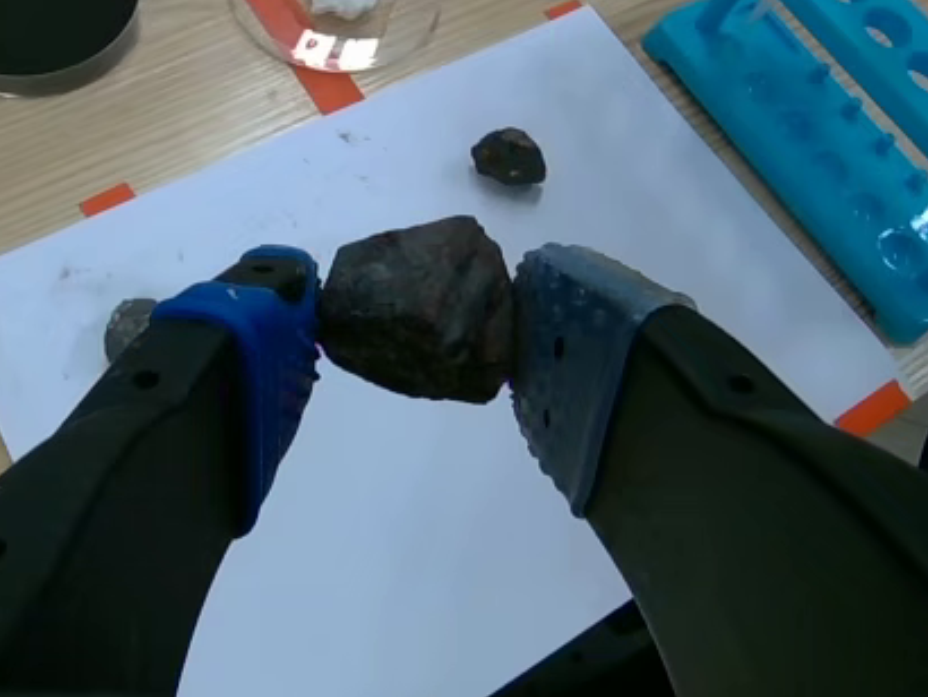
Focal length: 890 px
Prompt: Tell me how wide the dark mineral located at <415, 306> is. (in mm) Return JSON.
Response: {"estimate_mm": 30}

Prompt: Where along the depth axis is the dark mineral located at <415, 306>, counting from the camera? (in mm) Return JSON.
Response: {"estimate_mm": 130}

